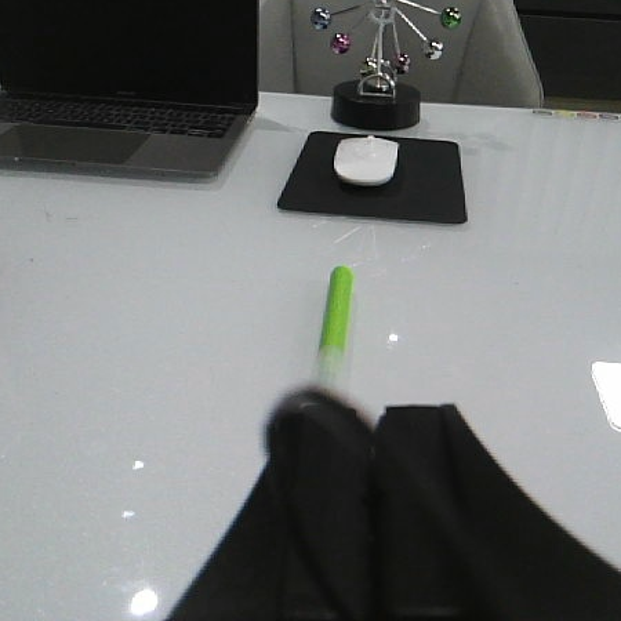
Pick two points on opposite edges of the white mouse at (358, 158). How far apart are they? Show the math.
Real size ≈ 6.1 cm
Opposite edges: (335, 153), (395, 168)
Size in pixels = √((395 − 335)² + (168 − 153)²) = 62 px
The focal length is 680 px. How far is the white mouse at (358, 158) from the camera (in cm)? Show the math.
Distance = focal length × real size ÷ size in pixels = 680 × 6.1 ÷ 62 = 66.9 cm
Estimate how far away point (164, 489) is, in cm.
31.6
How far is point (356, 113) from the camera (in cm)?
77.2
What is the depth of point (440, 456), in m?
0.101
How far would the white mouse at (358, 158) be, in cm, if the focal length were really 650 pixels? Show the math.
Distance = focal length × real size ÷ size in pixels = 650 × 6.1 ÷ 62 = 64.0 cm
